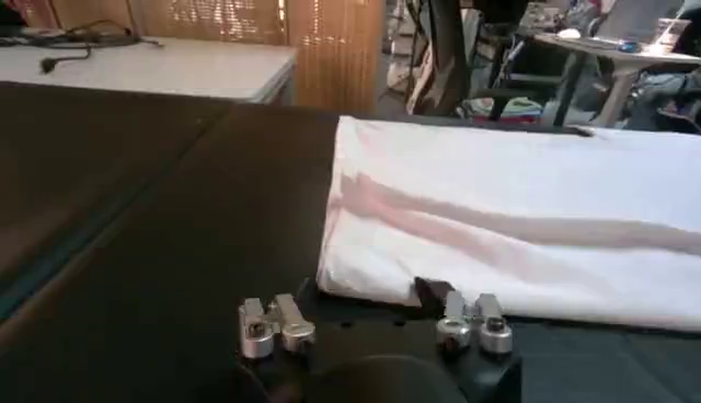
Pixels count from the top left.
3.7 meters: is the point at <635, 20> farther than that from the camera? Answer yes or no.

No.

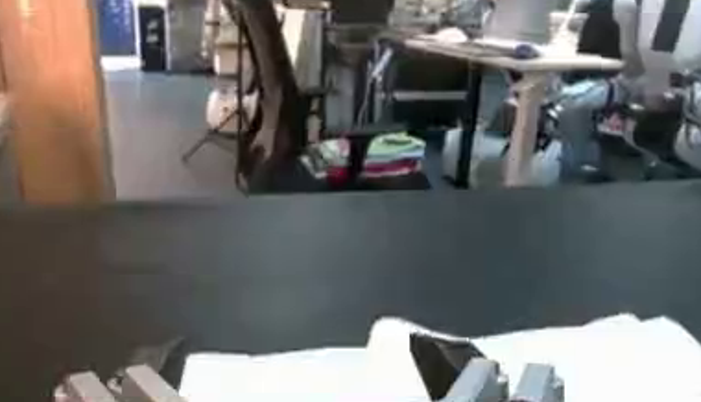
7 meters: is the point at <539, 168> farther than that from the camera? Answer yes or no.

No.

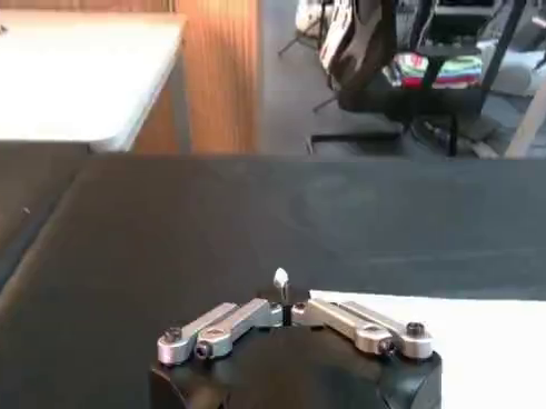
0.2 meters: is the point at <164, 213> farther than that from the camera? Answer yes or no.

Yes.

